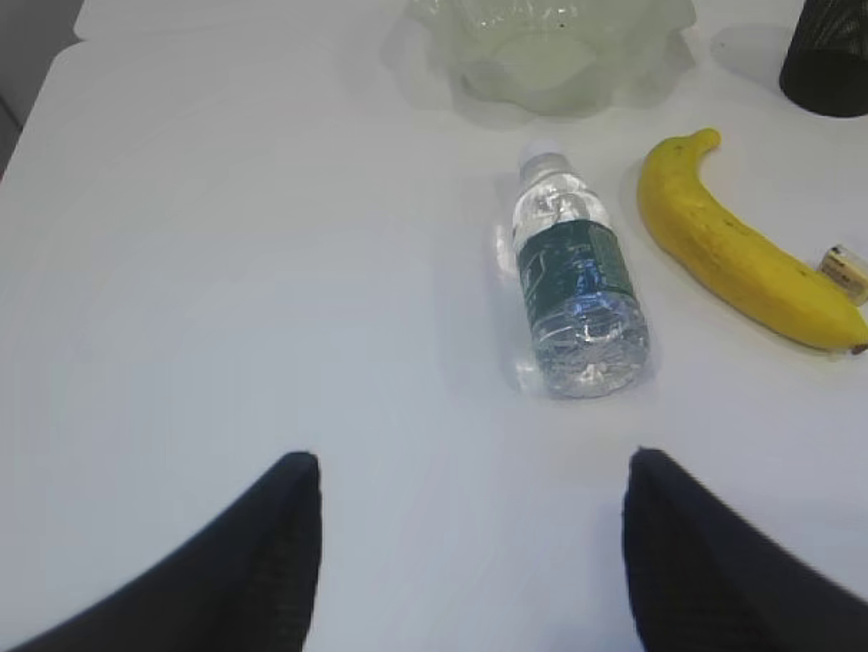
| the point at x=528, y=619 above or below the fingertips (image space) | below |
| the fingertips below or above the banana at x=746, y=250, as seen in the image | below |
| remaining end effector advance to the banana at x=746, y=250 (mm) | 287 |
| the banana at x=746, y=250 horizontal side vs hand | right |
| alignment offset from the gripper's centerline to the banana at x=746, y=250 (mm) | 159 to the right; 36 down |
